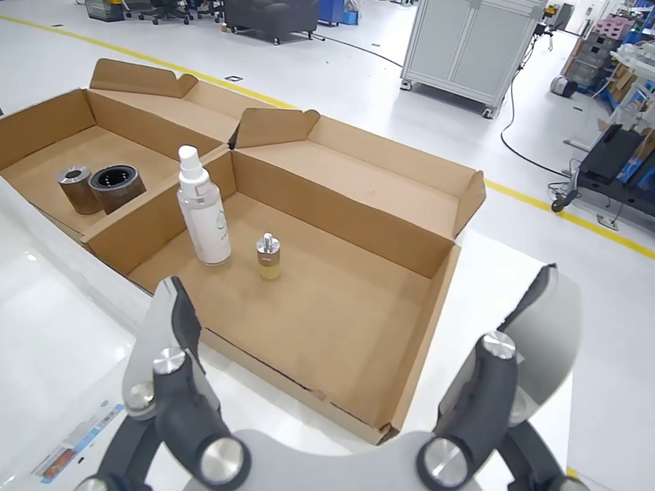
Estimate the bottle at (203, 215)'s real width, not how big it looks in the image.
Around 1.6 inches across.

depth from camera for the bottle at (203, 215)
About 11.8 inches.

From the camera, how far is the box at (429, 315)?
Somewhere near 10.9 inches.

